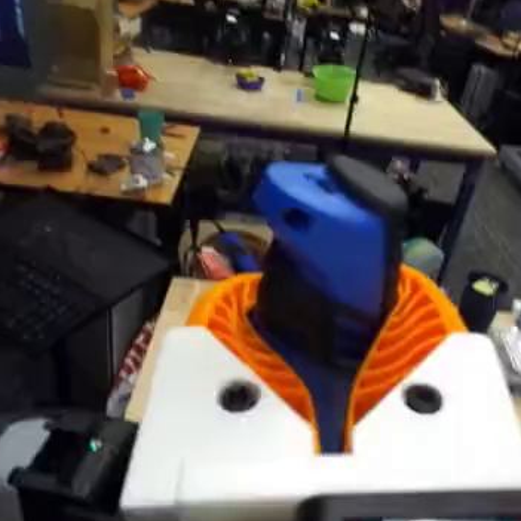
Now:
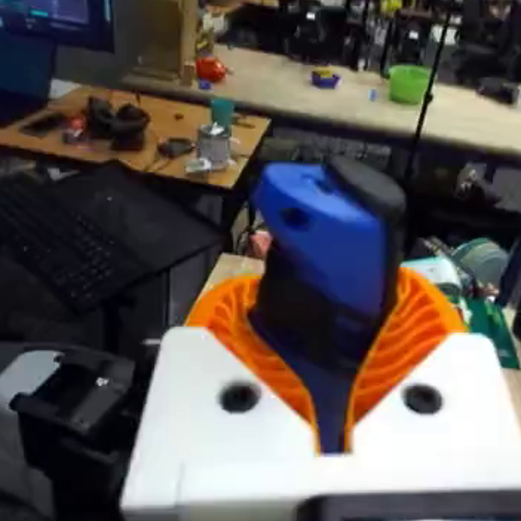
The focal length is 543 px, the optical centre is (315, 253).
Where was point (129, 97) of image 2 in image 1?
[51, 112]
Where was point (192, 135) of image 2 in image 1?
[122, 150]
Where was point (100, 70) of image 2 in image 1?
[10, 81]
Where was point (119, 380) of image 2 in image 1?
[111, 441]
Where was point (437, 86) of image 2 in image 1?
[361, 86]
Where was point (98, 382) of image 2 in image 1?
[92, 445]
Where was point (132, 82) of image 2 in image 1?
[49, 93]
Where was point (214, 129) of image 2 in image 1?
[146, 145]
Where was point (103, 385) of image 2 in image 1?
[97, 448]
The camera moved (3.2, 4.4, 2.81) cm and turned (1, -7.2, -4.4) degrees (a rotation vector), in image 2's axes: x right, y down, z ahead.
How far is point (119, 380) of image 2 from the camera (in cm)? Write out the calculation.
In image 1: (111, 441)
Lens distortion: small
With the camera's turn undone = (111, 441) rotated by (-1, 7.2, 4.4) degrees = (171, 431)
Parallax in x = 171 - 119 = 52 px
Pixels from centre = 171 - 315 = -144 px
Depth = (focal length * move right - pixels from centre * move ahead) / parallax = (543 * 3.2 - (-144) * 2.81) / 52 = (1737.6 - (-404.64)) / 52 = 2142.24 / 52 = 41.2 cm
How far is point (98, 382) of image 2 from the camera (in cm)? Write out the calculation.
In image 1: (92, 445)
Lens distortion: small
With the camera's turn undone = (92, 445) rotated by (-1, 7.2, 4.4) degrees = (153, 433)
Parallax in x = 153 - 98 = 55 px
Pixels from centre = 153 - 315 = -162 px
Depth = (focal length * move right - pixels from centre * move ahead) / parallax = (543 * 3.2 - (-162) * 2.81) / 55 = (1737.6 - (-455.22)) / 55 = 2192.82 / 55 = 39.9 cm
